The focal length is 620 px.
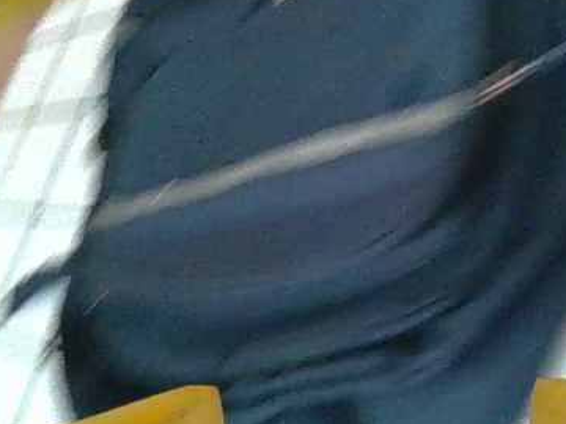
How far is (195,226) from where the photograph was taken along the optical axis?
287 millimetres

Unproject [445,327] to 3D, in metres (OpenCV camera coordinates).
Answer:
(0.055, 0.039, 0.207)

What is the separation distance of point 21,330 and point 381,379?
0.355 metres

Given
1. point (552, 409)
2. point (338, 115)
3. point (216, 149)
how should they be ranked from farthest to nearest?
point (216, 149) → point (338, 115) → point (552, 409)

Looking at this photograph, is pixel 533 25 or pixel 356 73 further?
pixel 356 73

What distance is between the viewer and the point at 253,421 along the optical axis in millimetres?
224

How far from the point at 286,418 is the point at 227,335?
0.045m

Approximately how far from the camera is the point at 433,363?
207 mm

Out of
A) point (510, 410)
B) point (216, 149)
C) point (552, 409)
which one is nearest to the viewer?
point (552, 409)

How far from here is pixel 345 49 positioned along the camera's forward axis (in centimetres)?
26.6

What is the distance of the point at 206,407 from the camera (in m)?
0.089

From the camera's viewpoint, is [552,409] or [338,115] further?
[338,115]

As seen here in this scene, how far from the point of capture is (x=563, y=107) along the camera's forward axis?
213 mm

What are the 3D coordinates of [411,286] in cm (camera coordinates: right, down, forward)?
(4.3, 2.5, 20.6)

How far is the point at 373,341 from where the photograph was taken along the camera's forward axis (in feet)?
0.691

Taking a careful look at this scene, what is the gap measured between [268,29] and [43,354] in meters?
0.279

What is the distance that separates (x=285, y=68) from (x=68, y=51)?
0.423m

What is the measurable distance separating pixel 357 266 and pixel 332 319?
2.0cm

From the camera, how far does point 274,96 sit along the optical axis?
28.7 centimetres

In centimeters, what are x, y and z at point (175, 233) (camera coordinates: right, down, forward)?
(-4.9, 1.0, 29.6)

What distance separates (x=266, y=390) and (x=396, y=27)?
0.151 meters

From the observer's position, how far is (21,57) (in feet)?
2.398

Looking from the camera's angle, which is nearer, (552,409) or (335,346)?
(552,409)
